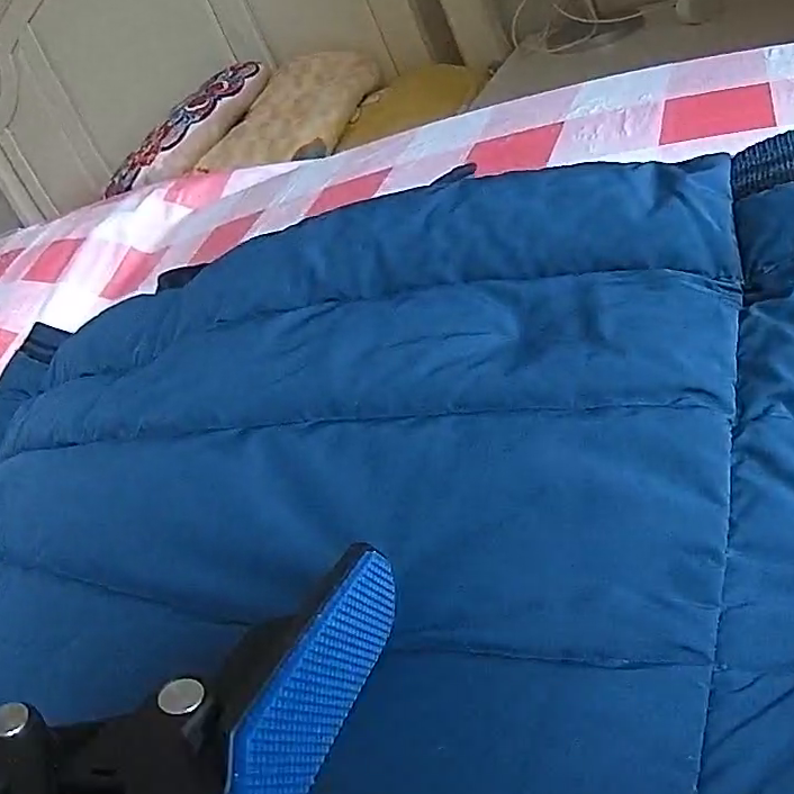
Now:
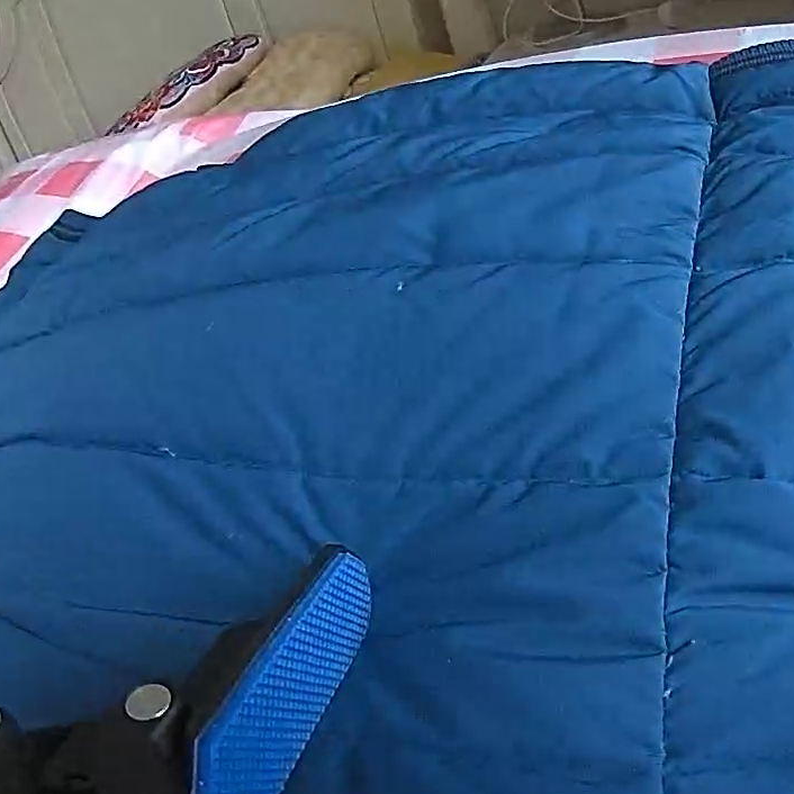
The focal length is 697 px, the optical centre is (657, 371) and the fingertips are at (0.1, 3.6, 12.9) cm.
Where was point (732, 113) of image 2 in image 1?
[764, 270]
